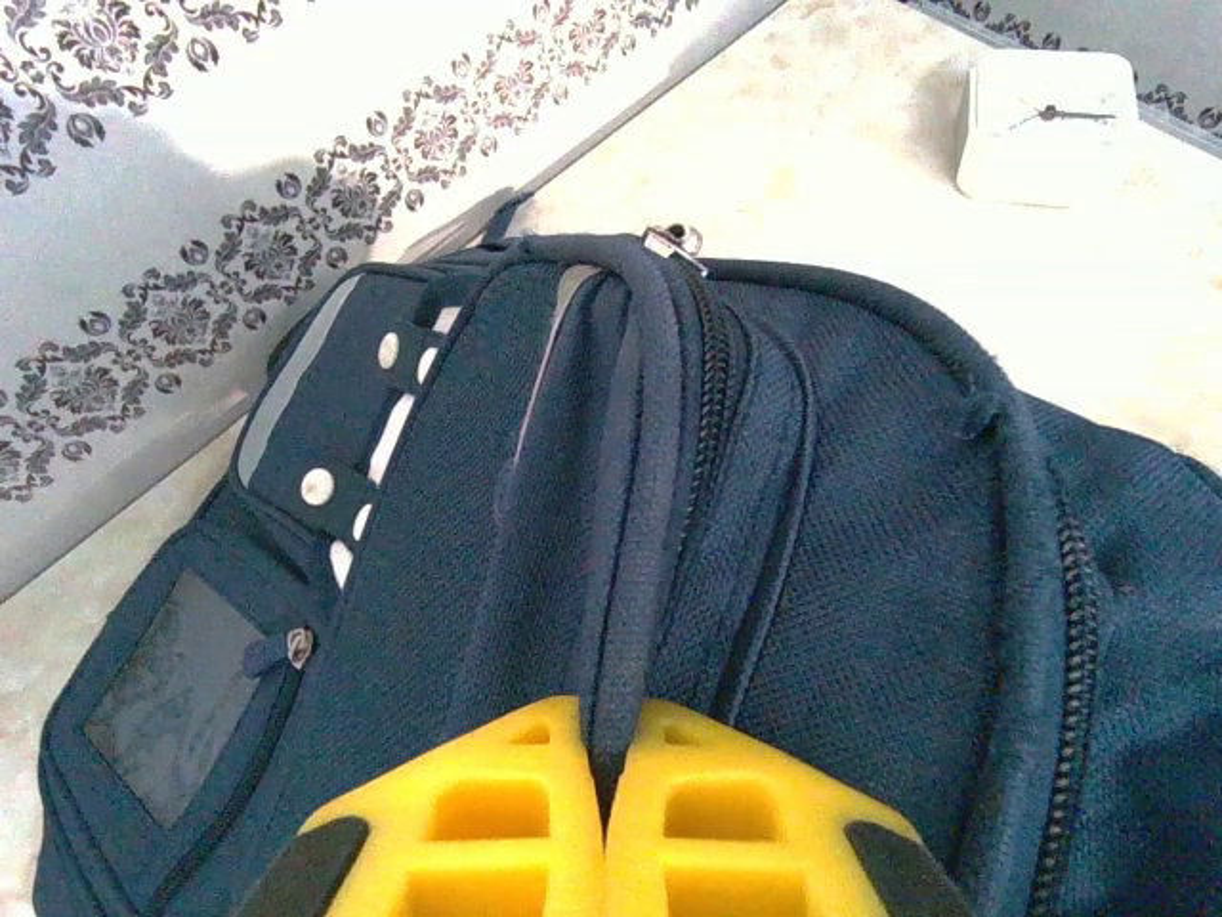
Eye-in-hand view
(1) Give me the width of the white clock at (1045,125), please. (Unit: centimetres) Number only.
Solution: 8.6
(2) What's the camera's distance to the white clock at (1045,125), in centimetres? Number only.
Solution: 43.5
